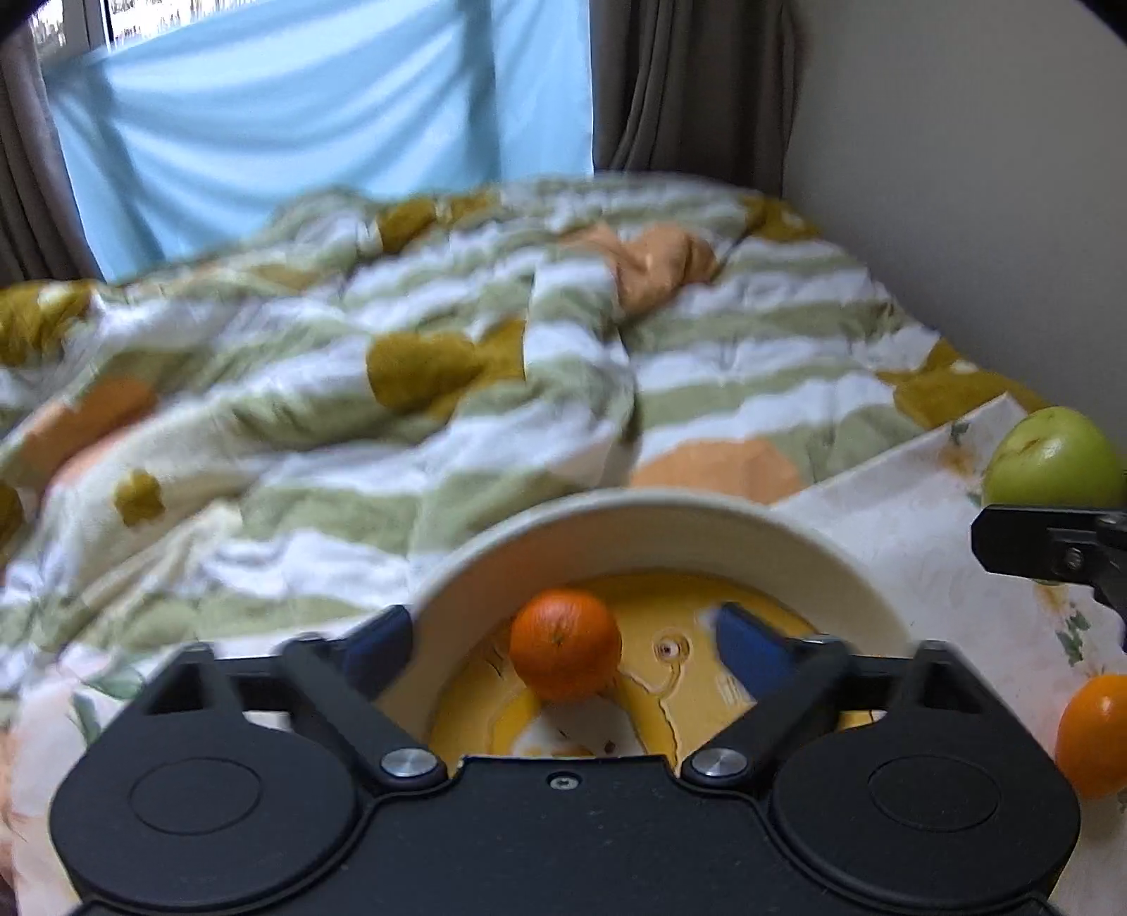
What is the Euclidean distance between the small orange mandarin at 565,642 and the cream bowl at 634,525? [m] 0.052 metres
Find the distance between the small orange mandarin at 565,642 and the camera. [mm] 151 millimetres
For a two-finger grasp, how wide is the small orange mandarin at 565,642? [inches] 1.4 inches
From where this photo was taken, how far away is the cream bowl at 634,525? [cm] 18.3 centimetres
